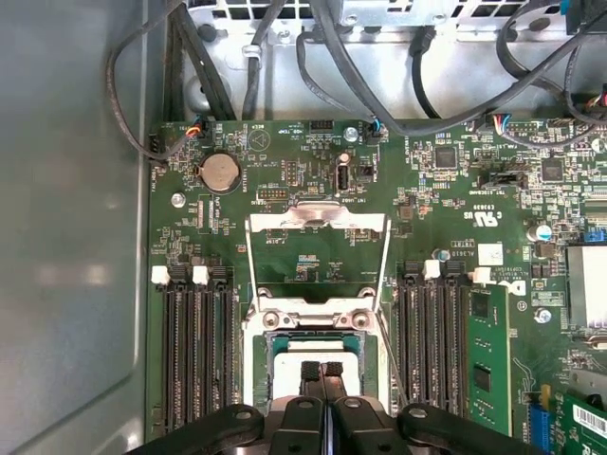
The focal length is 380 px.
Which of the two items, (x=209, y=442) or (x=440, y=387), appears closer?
(x=209, y=442)

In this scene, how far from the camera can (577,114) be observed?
194mm

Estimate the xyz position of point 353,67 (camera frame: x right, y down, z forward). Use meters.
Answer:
(0.021, -0.067, 0.153)

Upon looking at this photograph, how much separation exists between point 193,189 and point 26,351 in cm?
11.1

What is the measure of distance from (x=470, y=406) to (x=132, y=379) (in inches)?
6.72

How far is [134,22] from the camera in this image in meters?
0.193

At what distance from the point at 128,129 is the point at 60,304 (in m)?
0.084

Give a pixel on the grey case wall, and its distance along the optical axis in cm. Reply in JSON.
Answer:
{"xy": [67, 237], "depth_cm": 14.0}

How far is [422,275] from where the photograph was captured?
0.193 metres

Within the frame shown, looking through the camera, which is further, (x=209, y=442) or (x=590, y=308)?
(x=590, y=308)

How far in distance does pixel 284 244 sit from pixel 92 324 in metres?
0.097

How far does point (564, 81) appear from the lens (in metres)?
0.200

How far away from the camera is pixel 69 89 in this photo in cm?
14.2

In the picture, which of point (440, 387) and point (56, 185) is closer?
point (56, 185)

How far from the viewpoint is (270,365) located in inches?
7.63

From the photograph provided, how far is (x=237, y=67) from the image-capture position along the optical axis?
22.9 cm

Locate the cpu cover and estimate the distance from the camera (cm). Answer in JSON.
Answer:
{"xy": [319, 221], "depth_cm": 19.8}

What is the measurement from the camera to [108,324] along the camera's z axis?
0.169m

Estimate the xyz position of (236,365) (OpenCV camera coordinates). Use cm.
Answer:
(-3.4, 7.1, 19.8)
